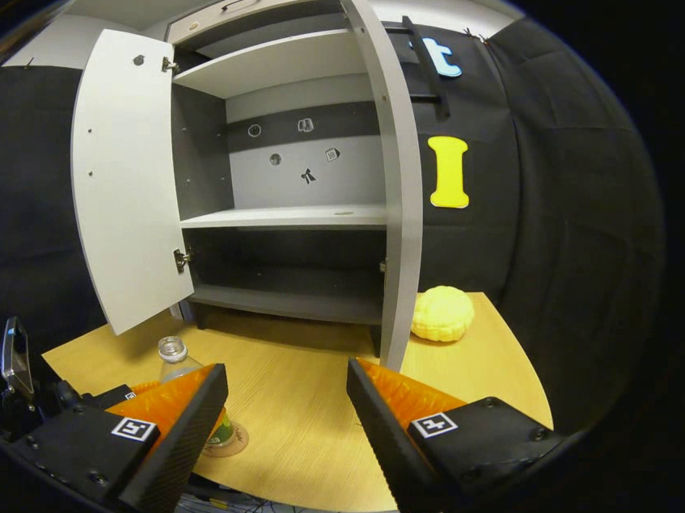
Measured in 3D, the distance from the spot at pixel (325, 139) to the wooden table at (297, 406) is 698 millimetres.
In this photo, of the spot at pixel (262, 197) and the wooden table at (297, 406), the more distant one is the spot at pixel (262, 197).
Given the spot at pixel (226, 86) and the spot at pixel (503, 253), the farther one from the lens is the spot at pixel (503, 253).
